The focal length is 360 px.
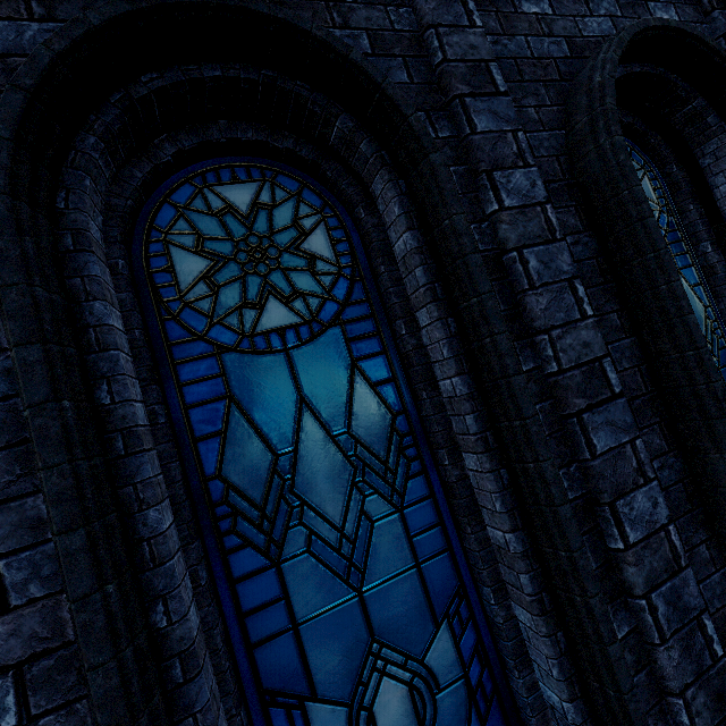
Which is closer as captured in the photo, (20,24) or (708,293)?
(20,24)

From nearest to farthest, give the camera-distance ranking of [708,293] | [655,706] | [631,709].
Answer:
[631,709] → [655,706] → [708,293]

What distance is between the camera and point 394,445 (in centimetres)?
213

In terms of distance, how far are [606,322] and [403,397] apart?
4.37 ft

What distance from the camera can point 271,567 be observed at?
1.84 metres

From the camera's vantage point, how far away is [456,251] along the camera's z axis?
1.72 m

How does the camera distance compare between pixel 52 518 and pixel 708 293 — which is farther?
pixel 708 293

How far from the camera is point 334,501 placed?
198cm

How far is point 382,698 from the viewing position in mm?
1874

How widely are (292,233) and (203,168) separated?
61 centimetres

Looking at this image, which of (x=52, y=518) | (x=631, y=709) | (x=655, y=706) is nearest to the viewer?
(x=52, y=518)

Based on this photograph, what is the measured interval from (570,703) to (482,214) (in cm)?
248

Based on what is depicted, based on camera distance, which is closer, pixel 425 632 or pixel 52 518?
pixel 52 518

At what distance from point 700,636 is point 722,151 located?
3.46 metres

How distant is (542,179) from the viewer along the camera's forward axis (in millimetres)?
2295

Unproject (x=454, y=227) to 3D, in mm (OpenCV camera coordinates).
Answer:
(433, -643, 1723)

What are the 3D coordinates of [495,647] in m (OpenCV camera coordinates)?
(0.76, 1.63, 2.08)

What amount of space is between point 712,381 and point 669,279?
61 cm

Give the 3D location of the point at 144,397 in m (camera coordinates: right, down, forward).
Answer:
(-1.03, 0.16, 1.72)

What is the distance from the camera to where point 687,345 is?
2.05 meters

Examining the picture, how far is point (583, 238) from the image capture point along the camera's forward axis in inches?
90.7

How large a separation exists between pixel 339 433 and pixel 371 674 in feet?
4.05

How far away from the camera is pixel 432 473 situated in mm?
2166
